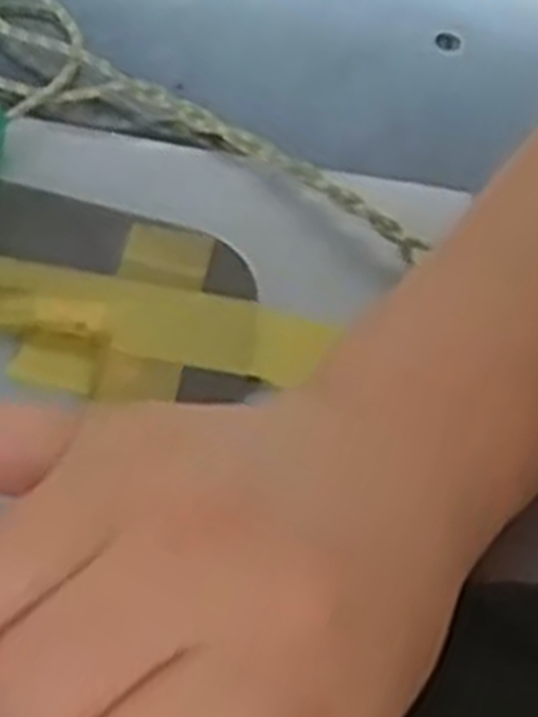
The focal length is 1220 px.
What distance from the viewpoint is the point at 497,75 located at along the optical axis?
426 mm

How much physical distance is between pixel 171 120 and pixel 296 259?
0.067 meters

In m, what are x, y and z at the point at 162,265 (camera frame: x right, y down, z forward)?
(-0.031, -0.027, 0.351)

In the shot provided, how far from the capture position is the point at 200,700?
0.184 meters

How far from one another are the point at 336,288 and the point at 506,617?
0.352 ft

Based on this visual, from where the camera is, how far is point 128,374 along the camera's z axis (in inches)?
13.07

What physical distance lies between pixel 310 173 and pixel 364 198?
0.020 m

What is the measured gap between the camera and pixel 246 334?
13.48 inches

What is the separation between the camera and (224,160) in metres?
0.376

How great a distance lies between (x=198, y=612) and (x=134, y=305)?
0.166 m

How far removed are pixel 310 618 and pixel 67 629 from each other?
3.6 cm

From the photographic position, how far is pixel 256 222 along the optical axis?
1.194 feet

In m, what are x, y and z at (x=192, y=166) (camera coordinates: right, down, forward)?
(-0.024, -0.060, 0.375)

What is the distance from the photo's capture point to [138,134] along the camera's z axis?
1.274 ft

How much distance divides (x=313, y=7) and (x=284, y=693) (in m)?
0.301

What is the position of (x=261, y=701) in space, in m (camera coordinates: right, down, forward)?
(-0.001, 0.050, 0.186)

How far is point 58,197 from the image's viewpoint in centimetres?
36.3

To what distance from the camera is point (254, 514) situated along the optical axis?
0.653 feet
